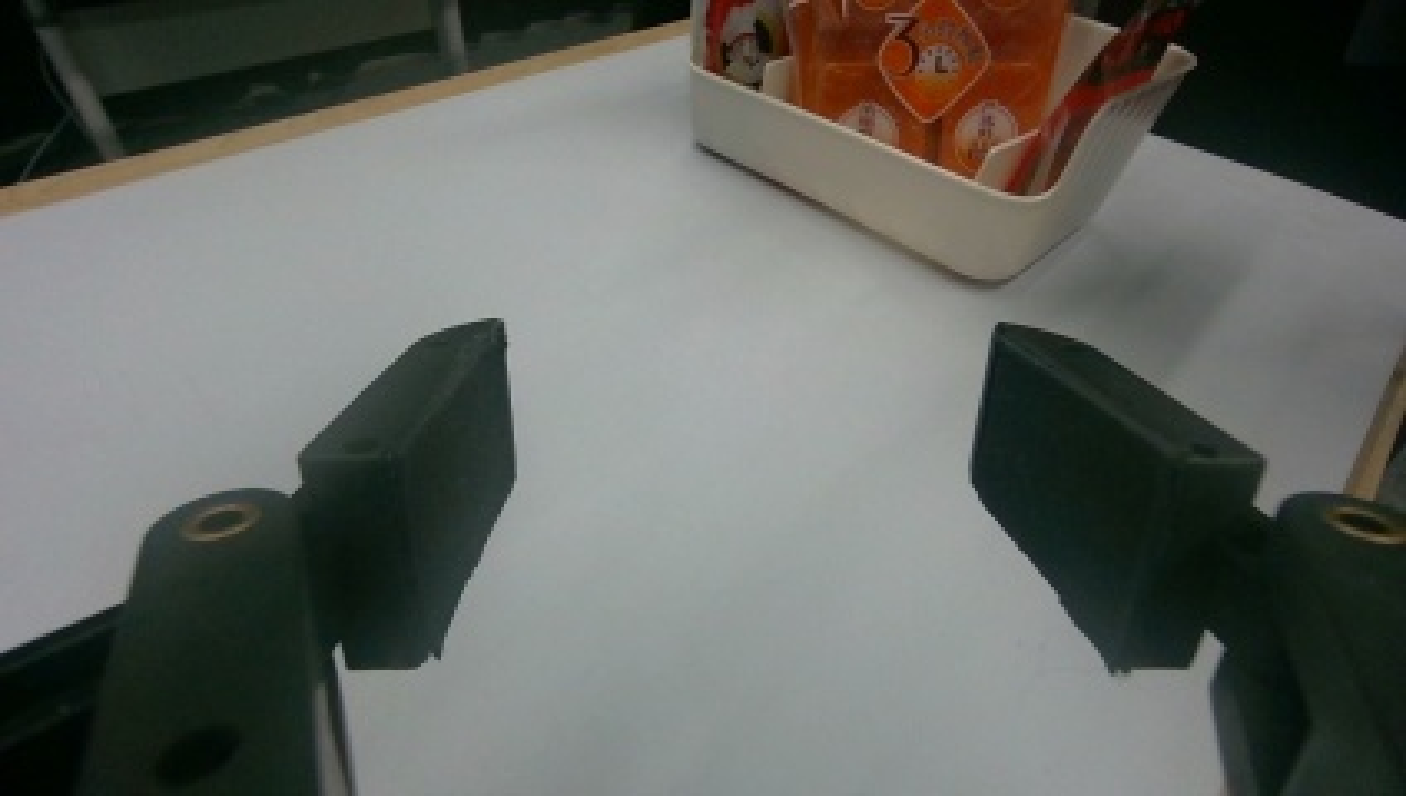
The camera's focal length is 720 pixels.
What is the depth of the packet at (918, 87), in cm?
38.2
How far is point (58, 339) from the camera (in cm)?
28.4
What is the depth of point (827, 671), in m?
0.209
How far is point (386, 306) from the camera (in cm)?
31.3
